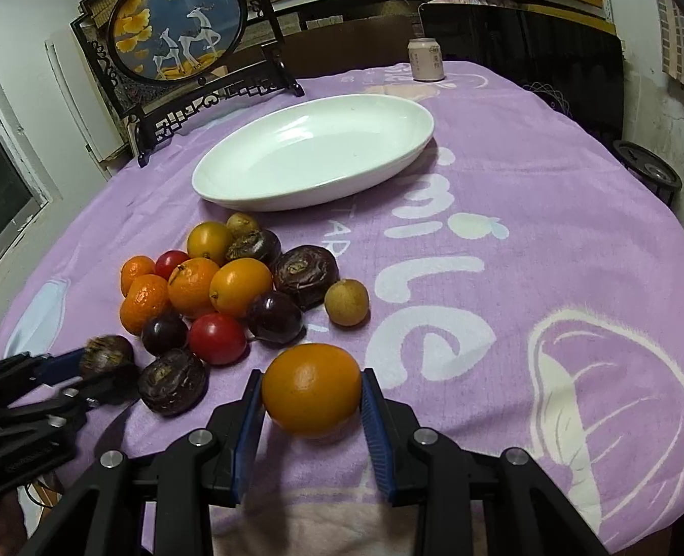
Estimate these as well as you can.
Q1. As seen in the photo, which lies farther from the camera: point (167,155) or the white dish at (314,153)?
A1. point (167,155)

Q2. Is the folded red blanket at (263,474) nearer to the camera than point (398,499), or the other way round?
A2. No folded red blanket in view.

Q3. How far do you reckon point (166,153) is from point (516,353) in cm? Digits only.
A3. 67.5

Q4. What's the distance between the orange fruit at (311,396) and point (444,114) in cm? Digits only.
A4. 38.1

